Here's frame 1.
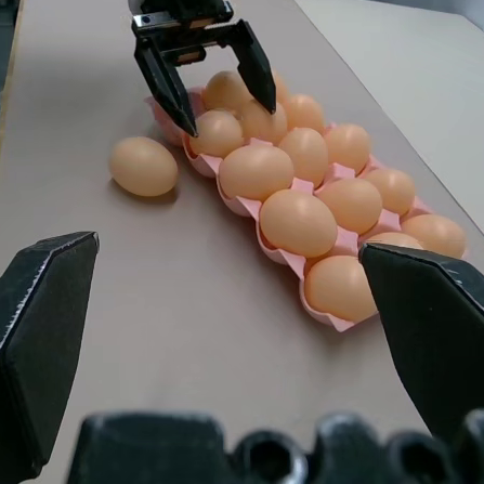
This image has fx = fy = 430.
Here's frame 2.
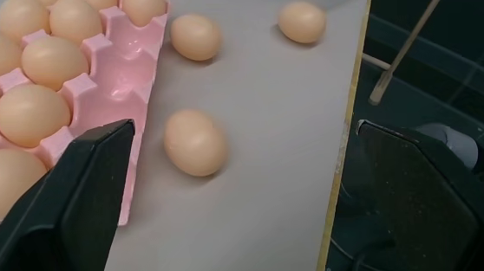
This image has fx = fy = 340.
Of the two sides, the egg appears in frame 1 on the left.
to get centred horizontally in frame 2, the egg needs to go right.
